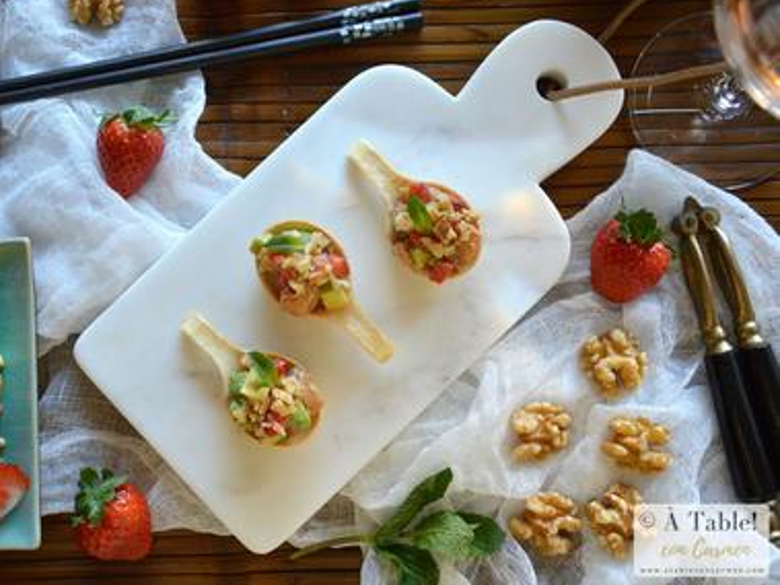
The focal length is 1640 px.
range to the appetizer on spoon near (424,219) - 26.2 in
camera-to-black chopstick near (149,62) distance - 27.1 in
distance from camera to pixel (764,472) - 26.1 in
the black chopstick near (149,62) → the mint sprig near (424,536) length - 8.9 in
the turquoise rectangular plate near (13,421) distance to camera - 26.2 in
